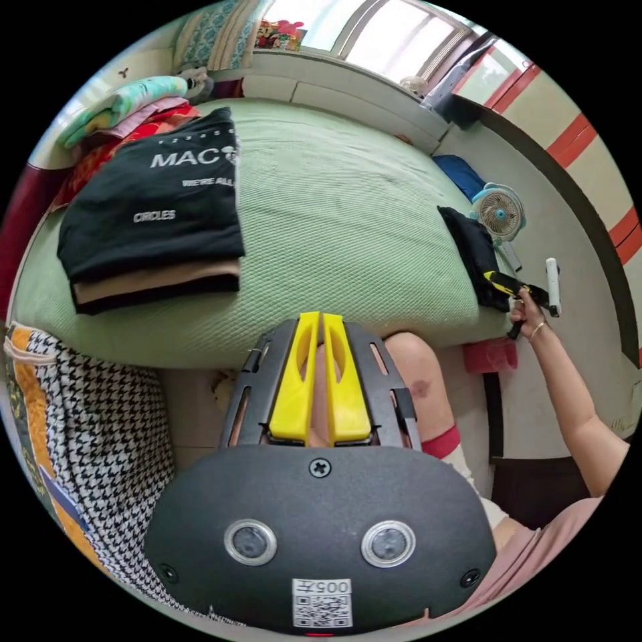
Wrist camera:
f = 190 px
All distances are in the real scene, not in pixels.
Distance between pixel 404,288 and pixel 247,314 please
No need to be exact. Tell me briefly. Answer: It's about 29 centimetres.
Could you check which is nearer to the camera, pixel 247,314 or pixel 310,170? Tell me briefly. Answer: Pixel 247,314 is closest.
Depth to pixel 404,288, please. No need to be exact. Tell me briefly. Answer: Roughly 34 centimetres from the viewpoint.
How far back from the lens is pixel 404,364? No need to be exact. Tell me briefly. Answer: The depth is 28 centimetres.
How far away from the viewer does pixel 281,176 sit? No need to be exact. Tell me briefly. Answer: About 34 centimetres.
Q: distance between pixel 310,170 and pixel 281,176? No need to be exact. Tell me briefly. Answer: About 9 centimetres, straight-line.
please estimate depth for pixel 440,442
No need to be exact. Tell me briefly. Answer: The depth is 24 centimetres.
